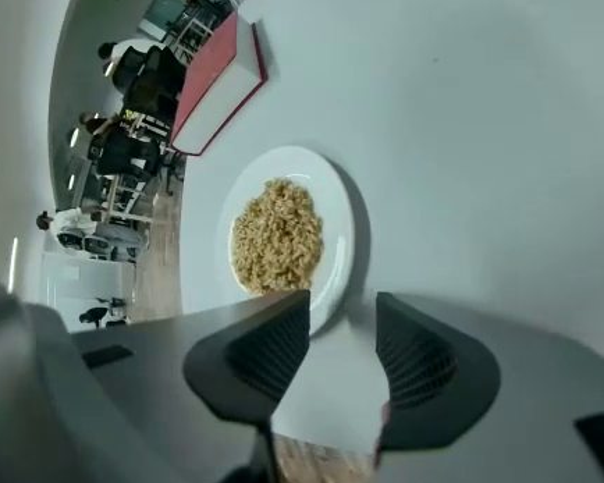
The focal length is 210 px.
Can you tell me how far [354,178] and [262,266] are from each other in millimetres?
94

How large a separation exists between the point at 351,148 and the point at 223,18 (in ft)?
18.42

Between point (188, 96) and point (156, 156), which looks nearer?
point (188, 96)

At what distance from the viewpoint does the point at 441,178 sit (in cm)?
9.7

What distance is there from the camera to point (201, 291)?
264 mm

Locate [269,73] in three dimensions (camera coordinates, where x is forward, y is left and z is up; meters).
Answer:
(0.219, 0.052, 0.211)

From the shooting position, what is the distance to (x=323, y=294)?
136 mm

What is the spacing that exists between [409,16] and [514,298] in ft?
0.75

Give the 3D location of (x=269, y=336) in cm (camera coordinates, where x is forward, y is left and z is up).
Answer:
(7.9, 1.3, -3.5)

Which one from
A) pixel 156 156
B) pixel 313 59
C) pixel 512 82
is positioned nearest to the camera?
pixel 512 82

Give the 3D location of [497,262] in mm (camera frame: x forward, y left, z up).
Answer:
(79, -95, -16)

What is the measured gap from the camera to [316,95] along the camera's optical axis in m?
0.16

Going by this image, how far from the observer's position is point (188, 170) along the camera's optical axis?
1.104 feet

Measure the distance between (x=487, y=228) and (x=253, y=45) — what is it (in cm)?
39.5

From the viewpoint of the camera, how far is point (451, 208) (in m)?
0.09

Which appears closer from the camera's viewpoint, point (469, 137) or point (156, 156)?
point (469, 137)

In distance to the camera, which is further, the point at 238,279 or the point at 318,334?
the point at 238,279

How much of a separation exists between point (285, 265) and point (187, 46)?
583.4 cm

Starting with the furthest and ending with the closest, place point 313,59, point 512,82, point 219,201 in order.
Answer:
point 219,201 > point 313,59 > point 512,82

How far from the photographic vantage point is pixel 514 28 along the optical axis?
4.8 centimetres

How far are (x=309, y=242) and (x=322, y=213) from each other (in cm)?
2.1

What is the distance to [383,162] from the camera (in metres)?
0.12

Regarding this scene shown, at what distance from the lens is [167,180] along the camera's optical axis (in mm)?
2637
